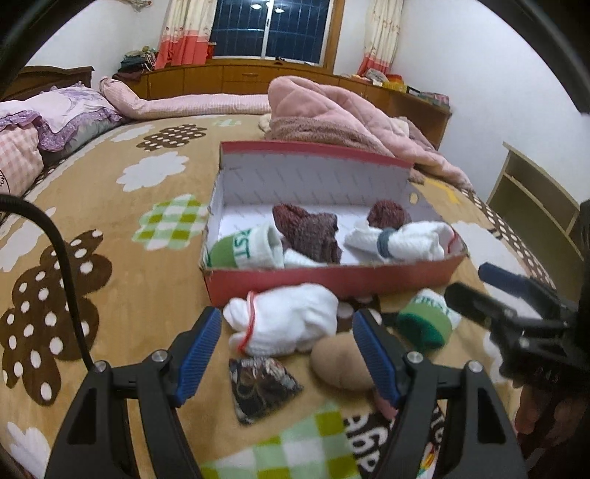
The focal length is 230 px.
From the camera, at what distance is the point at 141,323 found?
159mm

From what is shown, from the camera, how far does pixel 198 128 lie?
61.7 centimetres

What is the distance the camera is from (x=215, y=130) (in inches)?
23.65

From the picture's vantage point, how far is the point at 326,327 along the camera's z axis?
0.501 feet

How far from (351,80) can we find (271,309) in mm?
2445

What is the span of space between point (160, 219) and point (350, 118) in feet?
1.347

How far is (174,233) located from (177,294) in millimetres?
91

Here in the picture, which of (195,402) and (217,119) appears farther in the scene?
(217,119)

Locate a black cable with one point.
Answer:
(62,265)

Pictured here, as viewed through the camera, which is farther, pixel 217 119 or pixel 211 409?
pixel 217 119

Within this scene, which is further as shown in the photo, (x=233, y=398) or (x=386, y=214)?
(x=386, y=214)

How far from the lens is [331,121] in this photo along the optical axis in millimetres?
392

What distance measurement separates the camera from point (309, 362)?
15.6cm

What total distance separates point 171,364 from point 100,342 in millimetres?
142

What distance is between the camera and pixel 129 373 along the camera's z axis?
0.063m

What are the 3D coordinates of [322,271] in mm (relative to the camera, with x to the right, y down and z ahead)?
(28, 14, 164)

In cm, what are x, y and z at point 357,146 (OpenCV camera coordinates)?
(14.4, -21.0, 39.6)

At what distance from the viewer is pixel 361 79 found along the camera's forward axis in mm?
1721
